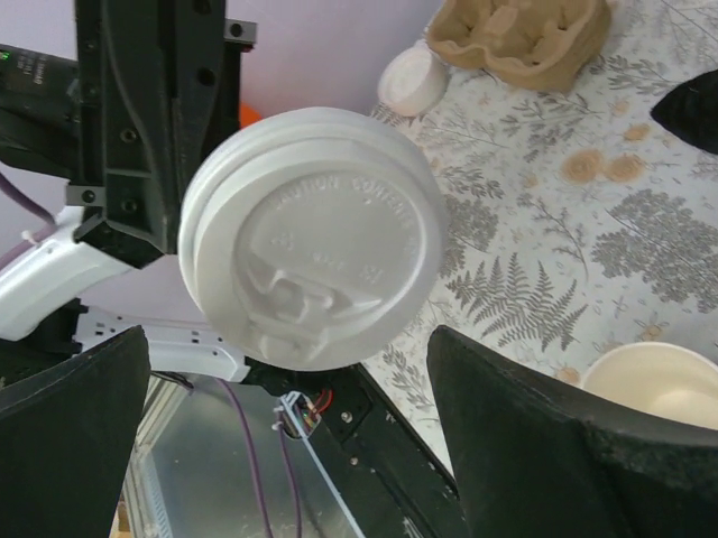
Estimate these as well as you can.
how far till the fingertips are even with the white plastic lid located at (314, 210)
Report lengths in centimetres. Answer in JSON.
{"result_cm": 2.1}

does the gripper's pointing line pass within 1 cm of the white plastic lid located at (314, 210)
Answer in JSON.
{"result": false}

